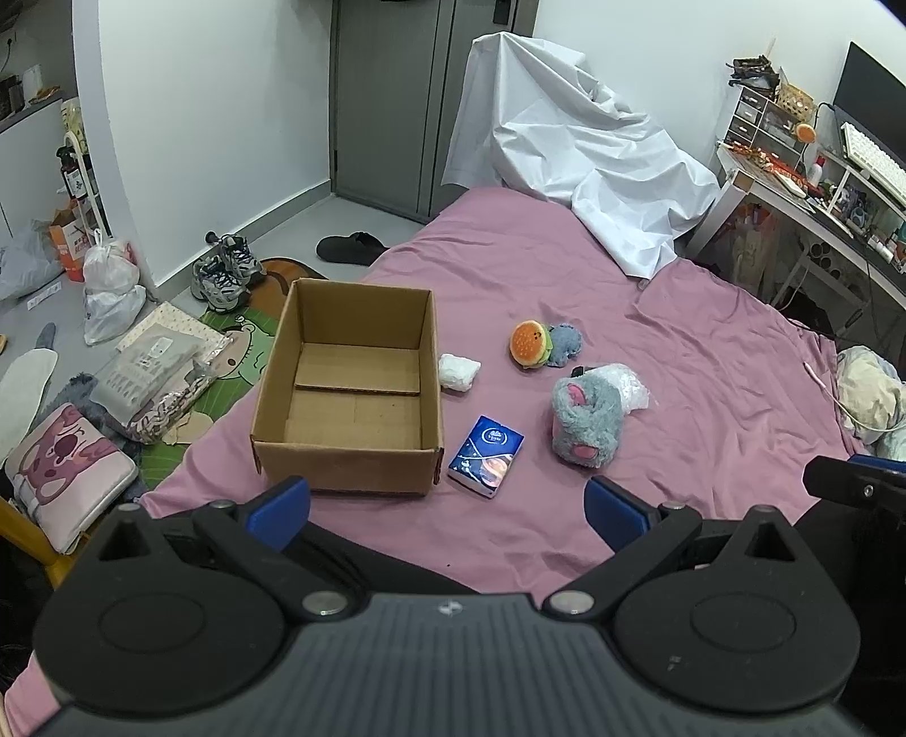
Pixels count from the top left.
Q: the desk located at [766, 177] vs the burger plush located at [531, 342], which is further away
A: The desk
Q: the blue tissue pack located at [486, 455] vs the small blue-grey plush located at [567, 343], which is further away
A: The small blue-grey plush
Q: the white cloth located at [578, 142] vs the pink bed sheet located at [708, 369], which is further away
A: The white cloth
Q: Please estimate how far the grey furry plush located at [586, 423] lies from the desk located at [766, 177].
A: 75.2 centimetres
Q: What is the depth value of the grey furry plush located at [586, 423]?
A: 38.3 centimetres
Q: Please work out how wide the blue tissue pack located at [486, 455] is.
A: 5.1 centimetres
